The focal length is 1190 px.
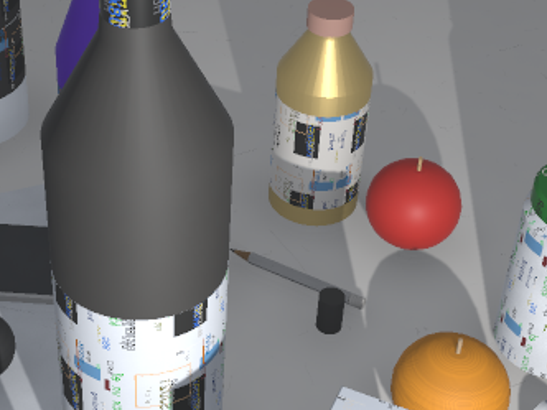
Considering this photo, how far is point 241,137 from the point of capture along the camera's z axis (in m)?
0.928

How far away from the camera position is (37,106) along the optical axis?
94.6 cm

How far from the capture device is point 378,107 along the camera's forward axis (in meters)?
0.968

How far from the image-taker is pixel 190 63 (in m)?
0.512

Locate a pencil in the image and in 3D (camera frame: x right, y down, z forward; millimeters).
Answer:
[297, 277], at (16, 48, 799)

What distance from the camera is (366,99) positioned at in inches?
31.57

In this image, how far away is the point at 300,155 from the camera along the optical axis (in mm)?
815

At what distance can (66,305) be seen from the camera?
566mm

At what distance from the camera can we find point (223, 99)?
96.6 centimetres
